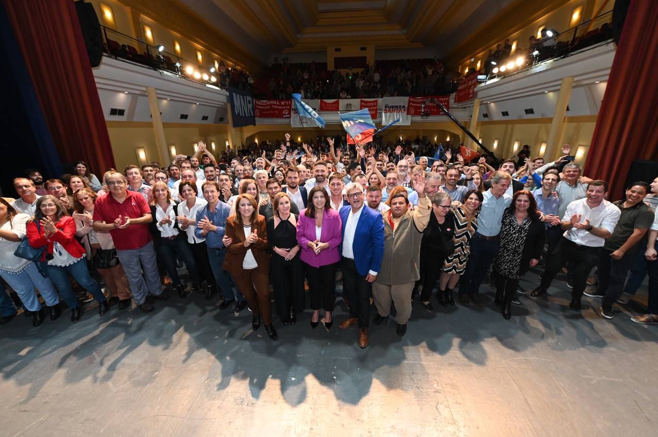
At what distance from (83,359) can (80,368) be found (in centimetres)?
14

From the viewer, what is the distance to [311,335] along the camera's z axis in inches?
123

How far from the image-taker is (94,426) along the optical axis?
2.21 metres

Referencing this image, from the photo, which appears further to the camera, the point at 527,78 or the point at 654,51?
the point at 527,78

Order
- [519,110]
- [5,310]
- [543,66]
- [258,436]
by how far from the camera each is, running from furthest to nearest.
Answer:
[519,110] → [543,66] → [5,310] → [258,436]

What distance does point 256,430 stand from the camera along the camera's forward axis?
2176mm

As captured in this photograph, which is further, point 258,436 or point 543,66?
point 543,66

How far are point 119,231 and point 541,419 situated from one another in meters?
4.76

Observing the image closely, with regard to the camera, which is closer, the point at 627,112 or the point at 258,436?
the point at 258,436

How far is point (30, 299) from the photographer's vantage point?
10.8 ft

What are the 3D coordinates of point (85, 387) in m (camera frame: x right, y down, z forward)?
(-2.39, 1.67, 2.54)

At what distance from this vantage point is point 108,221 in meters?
3.12

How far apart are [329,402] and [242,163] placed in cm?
713

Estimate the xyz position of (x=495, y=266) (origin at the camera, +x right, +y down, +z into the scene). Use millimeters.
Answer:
(2217, 644, 3449)

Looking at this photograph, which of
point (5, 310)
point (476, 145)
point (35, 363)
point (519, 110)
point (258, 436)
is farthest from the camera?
point (476, 145)

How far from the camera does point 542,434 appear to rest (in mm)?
2082

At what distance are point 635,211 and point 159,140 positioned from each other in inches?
476

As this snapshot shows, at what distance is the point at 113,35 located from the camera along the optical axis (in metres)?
9.28

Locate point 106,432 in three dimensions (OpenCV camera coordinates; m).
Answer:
(-1.86, 1.79, 2.17)

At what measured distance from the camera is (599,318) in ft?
10.8

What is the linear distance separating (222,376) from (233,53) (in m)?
20.4

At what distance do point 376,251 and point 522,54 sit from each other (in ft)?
43.7

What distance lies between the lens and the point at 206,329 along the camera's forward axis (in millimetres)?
3271
